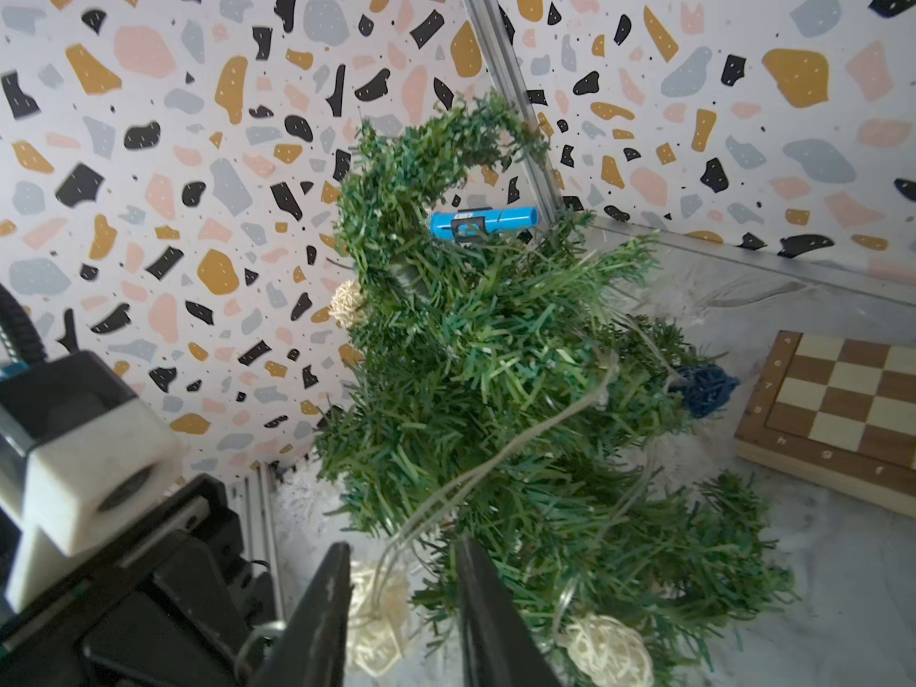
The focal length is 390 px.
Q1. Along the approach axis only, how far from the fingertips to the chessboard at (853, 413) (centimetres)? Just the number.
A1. 18.6

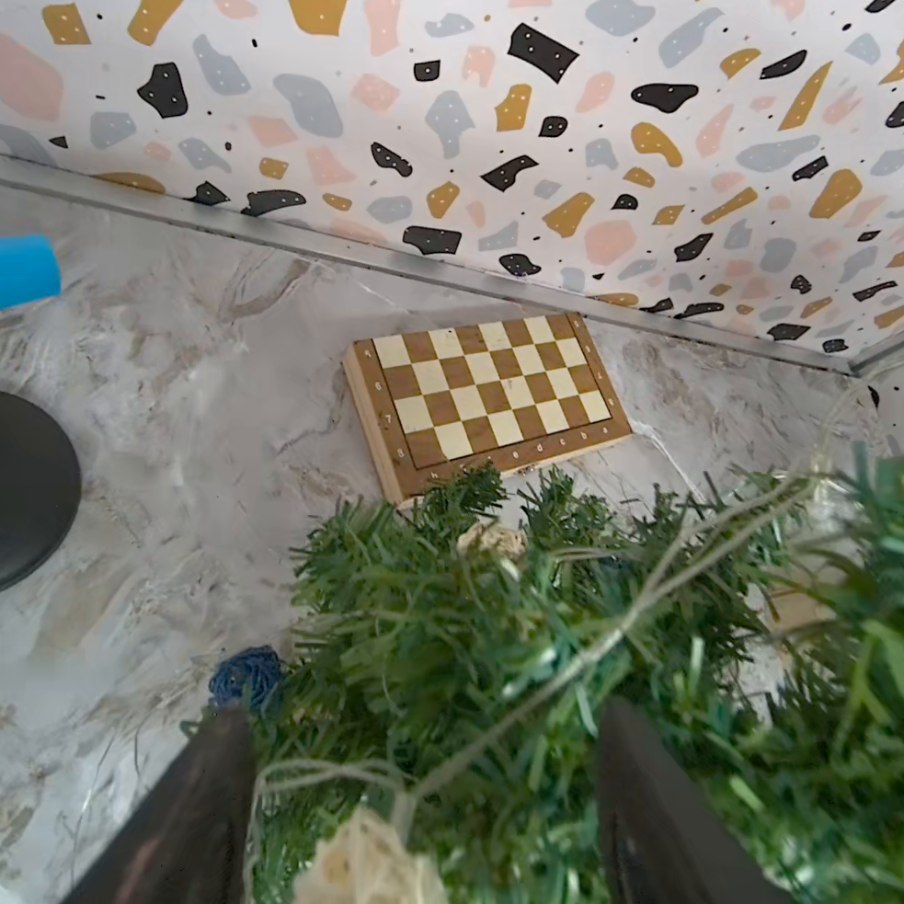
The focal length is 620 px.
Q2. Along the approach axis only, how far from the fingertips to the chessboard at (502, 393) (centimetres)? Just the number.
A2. 38.6

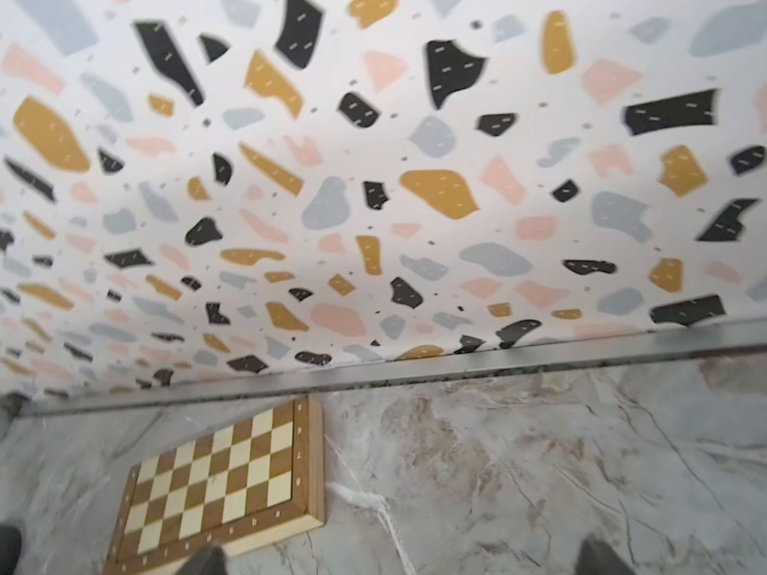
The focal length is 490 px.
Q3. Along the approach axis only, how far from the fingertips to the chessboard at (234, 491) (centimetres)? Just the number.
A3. 29.0

